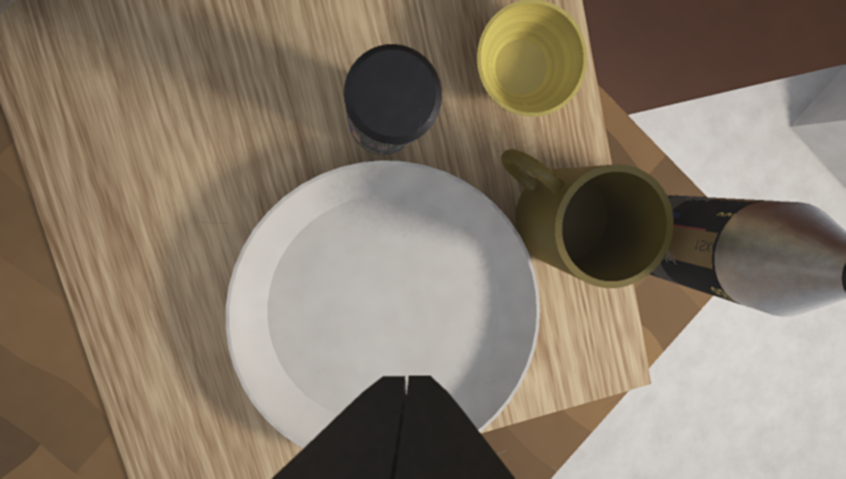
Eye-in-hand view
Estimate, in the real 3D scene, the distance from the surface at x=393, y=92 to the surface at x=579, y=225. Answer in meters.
about 0.221 m
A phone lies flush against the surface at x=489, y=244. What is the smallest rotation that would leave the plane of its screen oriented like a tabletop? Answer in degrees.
about 30°
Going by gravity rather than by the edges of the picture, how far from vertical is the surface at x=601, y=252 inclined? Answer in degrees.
about 1°
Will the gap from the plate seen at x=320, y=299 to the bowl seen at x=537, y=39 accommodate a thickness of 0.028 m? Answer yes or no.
yes
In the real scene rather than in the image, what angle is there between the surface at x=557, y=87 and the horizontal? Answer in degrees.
about 54°
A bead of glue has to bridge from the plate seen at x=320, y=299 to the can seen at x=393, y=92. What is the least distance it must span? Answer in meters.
about 0.005 m
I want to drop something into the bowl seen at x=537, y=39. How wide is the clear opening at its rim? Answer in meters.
about 0.078 m
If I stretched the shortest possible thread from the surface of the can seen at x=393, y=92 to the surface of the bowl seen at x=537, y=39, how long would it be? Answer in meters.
about 0.048 m
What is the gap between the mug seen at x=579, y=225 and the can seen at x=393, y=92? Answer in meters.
about 0.061 m
